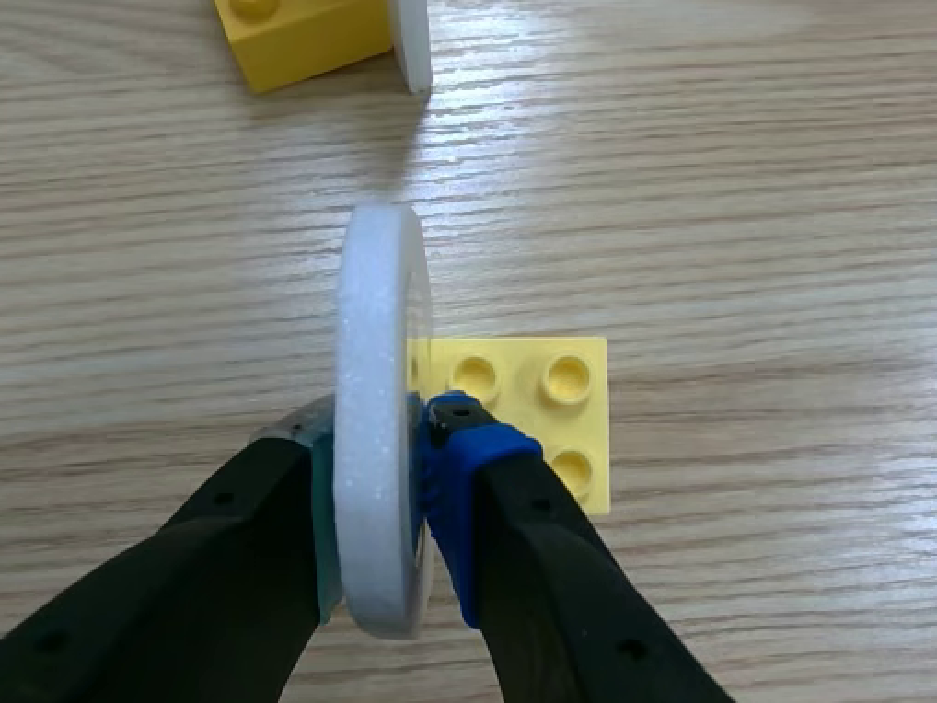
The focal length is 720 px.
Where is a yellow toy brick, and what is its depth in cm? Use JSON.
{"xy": [543, 385], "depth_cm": 13.5}
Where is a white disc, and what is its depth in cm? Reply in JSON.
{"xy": [383, 295], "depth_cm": 8.3}
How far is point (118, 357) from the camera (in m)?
0.151
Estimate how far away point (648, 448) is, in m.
0.162
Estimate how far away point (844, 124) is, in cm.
18.0
